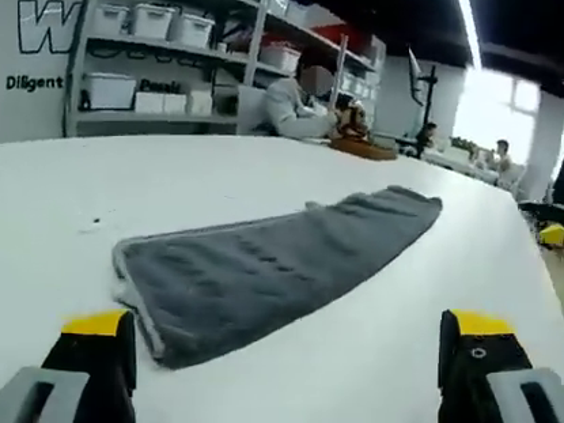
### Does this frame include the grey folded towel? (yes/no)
yes

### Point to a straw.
can't see any straw

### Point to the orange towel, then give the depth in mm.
not in this picture

